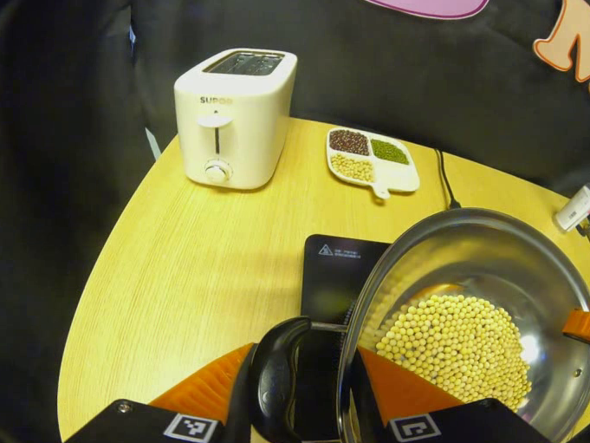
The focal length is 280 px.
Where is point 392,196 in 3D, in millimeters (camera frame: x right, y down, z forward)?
(147, -44, 397)

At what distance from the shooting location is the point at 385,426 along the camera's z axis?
0.060 metres

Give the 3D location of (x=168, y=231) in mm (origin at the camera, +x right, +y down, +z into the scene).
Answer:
(-144, 11, 293)

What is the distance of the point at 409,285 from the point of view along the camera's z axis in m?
0.186

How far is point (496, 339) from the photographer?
17.3cm

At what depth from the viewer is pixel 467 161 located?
1.666 feet

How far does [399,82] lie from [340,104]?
4.76 inches

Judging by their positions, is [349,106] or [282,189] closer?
[282,189]

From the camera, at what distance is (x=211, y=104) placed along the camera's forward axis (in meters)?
0.261

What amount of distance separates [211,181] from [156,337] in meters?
0.219

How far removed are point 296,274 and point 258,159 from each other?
0.158 metres

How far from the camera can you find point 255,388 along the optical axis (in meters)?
0.097

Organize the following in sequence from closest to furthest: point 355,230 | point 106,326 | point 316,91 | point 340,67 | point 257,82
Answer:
1. point 106,326
2. point 257,82
3. point 355,230
4. point 340,67
5. point 316,91

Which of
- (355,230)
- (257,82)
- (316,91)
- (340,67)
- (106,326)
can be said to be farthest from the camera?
(316,91)

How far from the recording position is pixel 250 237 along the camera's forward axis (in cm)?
30.6

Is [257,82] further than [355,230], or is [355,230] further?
[355,230]

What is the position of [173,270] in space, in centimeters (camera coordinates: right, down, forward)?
(-12.5, 5.6, 26.1)

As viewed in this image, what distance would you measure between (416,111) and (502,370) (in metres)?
0.482

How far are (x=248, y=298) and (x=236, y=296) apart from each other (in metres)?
0.011

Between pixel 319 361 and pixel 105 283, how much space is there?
8.91 inches

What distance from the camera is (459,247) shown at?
0.183 metres

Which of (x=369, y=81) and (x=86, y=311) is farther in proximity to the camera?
(x=369, y=81)

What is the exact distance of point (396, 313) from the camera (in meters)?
0.184
